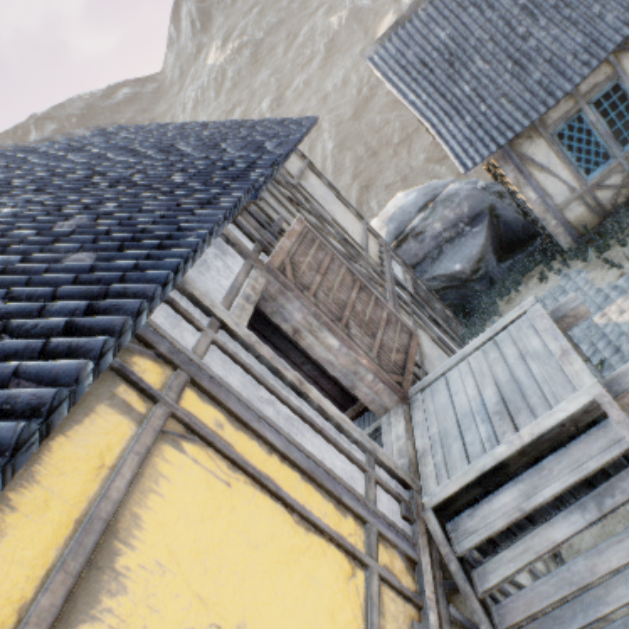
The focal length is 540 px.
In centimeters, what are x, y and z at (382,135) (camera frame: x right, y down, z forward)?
(587, -1506, 4458)

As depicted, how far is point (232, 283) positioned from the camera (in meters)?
4.86

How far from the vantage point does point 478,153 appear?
10.3 metres

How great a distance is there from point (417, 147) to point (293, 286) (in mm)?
38112

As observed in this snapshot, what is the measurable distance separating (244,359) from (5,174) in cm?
411

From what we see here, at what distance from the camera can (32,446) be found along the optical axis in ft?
5.79

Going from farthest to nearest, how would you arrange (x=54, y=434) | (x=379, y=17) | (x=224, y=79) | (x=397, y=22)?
1. (x=224, y=79)
2. (x=379, y=17)
3. (x=397, y=22)
4. (x=54, y=434)

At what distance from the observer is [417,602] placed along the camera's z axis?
3730 mm

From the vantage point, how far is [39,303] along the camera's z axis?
2.58 metres

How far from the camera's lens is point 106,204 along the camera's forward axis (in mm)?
4514

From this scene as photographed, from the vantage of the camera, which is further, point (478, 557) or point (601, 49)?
point (601, 49)

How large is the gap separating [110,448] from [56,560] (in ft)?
2.03

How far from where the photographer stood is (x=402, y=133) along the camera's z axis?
4285 cm

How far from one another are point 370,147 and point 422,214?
3346cm

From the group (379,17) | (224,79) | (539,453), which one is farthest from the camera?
(224,79)

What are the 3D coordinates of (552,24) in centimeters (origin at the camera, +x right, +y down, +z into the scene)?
(461, -560, 992)

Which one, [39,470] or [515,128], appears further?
[515,128]

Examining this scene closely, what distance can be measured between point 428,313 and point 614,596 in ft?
23.5

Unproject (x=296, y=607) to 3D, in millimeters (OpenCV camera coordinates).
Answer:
(-82, 1577, 2940)

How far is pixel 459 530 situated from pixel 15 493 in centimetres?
329

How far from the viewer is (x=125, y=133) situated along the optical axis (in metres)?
10.8

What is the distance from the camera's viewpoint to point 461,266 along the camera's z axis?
12.8m

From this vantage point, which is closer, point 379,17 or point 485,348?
point 485,348
